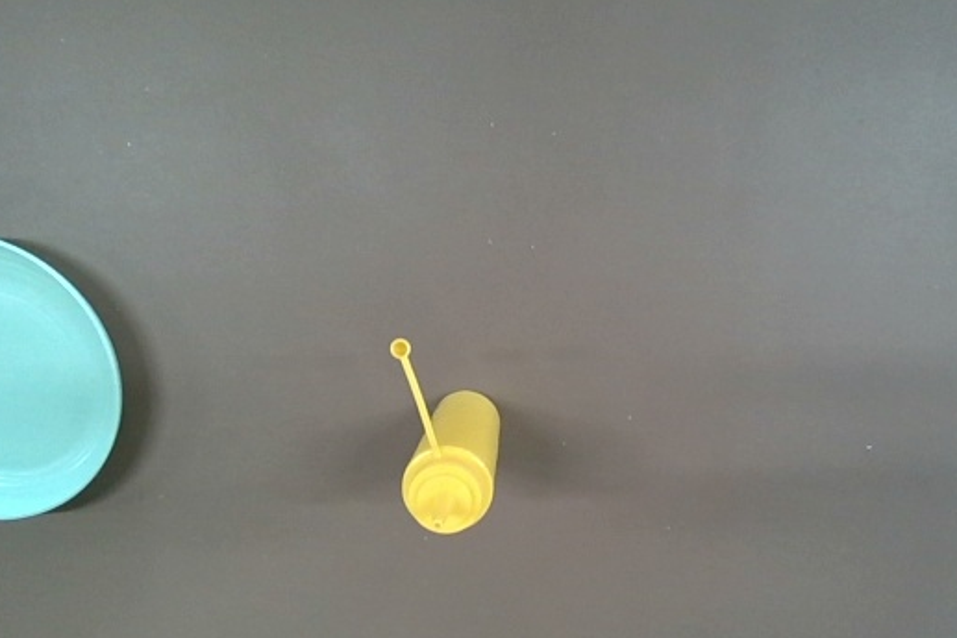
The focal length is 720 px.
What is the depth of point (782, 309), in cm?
48.3
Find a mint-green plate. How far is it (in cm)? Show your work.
Position in the image: (15, 361)
Opposite edges: (18, 248), (18, 516)
Size in the image = 516 - 248 = 268 px
True size ≈ 18.9 cm
Depth = focal length · true size / size in the image = 720 · 18.9 / 268 = 50.8 cm
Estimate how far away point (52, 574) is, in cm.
53.9
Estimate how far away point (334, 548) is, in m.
0.530
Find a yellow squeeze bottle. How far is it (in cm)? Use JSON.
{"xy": [447, 487], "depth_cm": 35.7}
